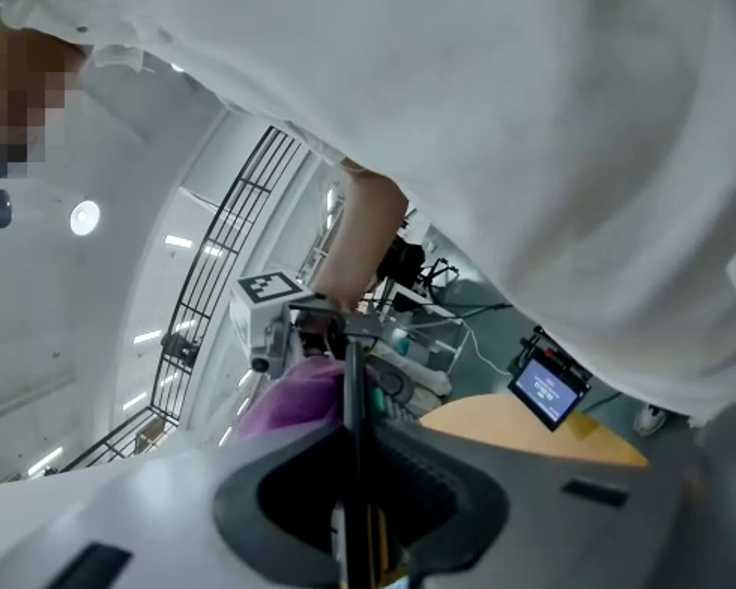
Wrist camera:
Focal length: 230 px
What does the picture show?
It shows a close-up gripper view of a person in white reaching past a purple cloth in a bright, high-ceilinged room.

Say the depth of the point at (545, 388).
0.30 m.

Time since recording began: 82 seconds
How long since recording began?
82 seconds

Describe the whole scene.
A dark gripper is in the foreground of a tilted, wide-angle indoor view, with someone in a loose white top leaning over it. Behind it are a purple cloth, a white device with a black-and-white square marker, and a small lit screen near a rounded tan surface. Further back are a dark railing, white walls and bright ceiling lights.

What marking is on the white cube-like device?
It has a black-and-white square marker with a blocky, pixel-like pattern.

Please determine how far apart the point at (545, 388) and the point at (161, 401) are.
6.15 m.

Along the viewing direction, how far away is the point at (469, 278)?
2.41 m.

